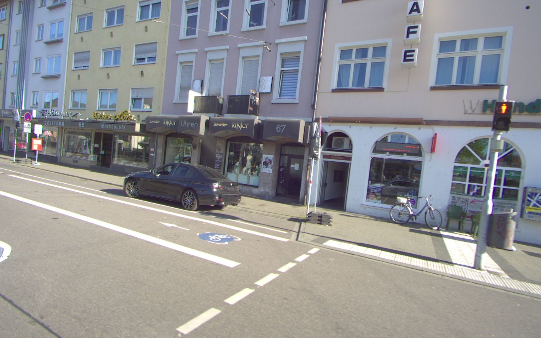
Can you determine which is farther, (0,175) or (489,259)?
(0,175)

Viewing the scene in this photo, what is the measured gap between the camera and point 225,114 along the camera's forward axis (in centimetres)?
1444

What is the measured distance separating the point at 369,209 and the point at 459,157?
5219 millimetres

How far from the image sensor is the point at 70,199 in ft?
27.8

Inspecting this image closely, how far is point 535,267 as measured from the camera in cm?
638

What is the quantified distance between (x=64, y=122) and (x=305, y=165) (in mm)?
17284

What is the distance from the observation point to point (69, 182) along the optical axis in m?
12.8

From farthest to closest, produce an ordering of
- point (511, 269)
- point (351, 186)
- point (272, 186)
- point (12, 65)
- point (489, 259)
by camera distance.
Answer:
point (12, 65) > point (272, 186) > point (351, 186) > point (489, 259) > point (511, 269)

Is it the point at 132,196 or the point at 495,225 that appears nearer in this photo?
the point at 495,225

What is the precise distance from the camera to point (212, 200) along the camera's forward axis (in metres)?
8.62

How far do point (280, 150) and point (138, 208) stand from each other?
7567mm

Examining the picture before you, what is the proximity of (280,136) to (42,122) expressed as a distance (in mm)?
19325

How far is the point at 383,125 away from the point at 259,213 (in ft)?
20.1

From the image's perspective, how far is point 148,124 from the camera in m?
15.9

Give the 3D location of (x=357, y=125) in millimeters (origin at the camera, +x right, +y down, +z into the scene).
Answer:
(3664, -2118, 11896)

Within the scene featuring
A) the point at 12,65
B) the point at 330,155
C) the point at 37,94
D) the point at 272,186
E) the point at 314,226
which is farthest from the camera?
the point at 12,65

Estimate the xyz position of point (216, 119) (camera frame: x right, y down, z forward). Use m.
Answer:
(-2.76, -2.75, 13.84)

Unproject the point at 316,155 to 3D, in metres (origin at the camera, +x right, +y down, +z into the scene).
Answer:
(1.53, -0.71, 9.45)

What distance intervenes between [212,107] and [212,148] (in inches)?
85.7

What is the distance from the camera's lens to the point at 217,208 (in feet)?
33.8

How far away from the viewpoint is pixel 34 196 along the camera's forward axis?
8.54m

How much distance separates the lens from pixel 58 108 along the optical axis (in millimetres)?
22305

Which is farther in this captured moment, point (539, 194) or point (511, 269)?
point (539, 194)
